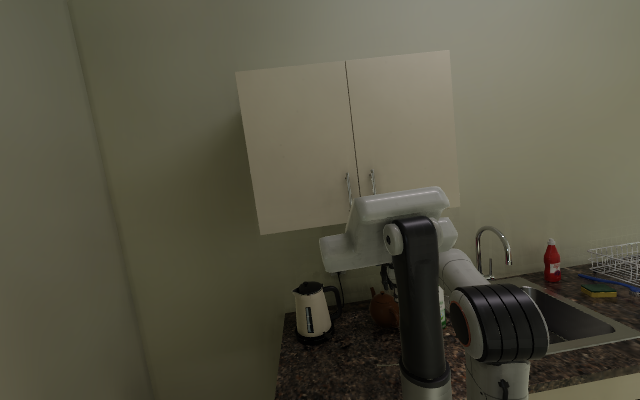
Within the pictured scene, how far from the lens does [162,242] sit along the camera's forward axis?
122.3 centimetres

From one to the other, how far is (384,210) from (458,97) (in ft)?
4.327

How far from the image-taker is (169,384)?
1.297 metres

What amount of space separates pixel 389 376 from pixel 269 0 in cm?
165.2

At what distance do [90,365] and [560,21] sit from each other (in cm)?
270.5

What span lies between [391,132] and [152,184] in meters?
1.140

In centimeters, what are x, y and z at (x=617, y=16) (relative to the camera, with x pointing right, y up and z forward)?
(157.2, 96.9, 128.4)

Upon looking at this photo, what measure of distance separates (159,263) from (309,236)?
2.528 ft

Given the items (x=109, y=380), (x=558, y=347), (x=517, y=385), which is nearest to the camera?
(x=517, y=385)

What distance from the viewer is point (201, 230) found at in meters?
1.232

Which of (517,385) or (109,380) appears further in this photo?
(109,380)

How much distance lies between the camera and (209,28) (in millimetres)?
1145

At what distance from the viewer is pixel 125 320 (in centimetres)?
117.6

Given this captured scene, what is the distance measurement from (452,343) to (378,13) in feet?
4.953

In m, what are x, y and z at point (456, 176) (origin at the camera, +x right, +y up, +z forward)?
(0.538, 0.093, 0.958)

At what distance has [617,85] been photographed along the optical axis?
1321mm

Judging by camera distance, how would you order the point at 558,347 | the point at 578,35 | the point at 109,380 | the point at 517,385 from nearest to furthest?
the point at 517,385
the point at 558,347
the point at 109,380
the point at 578,35

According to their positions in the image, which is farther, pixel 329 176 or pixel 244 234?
pixel 244 234

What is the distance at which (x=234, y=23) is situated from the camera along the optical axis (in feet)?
3.775

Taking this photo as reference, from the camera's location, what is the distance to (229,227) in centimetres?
124.0

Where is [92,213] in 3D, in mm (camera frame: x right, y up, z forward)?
(-1006, -60, 1075)

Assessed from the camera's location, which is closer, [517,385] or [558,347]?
[517,385]

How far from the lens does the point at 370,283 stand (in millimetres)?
1325
